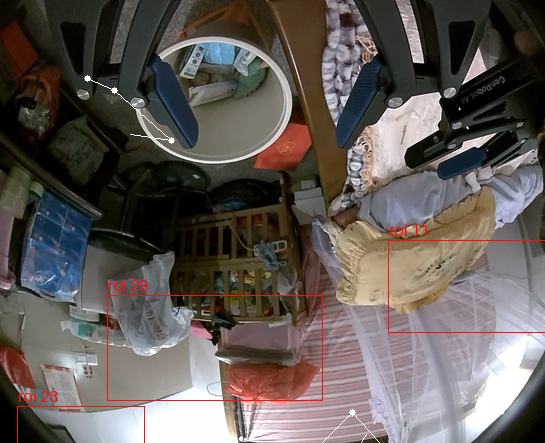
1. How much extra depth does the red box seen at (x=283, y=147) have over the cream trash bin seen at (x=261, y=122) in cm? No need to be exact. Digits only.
50
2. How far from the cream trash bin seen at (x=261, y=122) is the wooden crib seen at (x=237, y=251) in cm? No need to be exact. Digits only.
85
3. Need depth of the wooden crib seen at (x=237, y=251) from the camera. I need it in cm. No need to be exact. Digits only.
112
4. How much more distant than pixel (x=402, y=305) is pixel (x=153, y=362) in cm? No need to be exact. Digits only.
55
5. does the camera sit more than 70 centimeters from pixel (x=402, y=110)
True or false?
False
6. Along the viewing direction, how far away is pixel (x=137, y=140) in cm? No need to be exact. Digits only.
89
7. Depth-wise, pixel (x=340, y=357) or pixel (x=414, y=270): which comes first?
pixel (x=414, y=270)
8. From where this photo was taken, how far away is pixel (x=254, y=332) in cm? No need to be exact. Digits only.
113
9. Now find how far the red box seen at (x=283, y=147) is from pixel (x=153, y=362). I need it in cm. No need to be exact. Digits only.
192
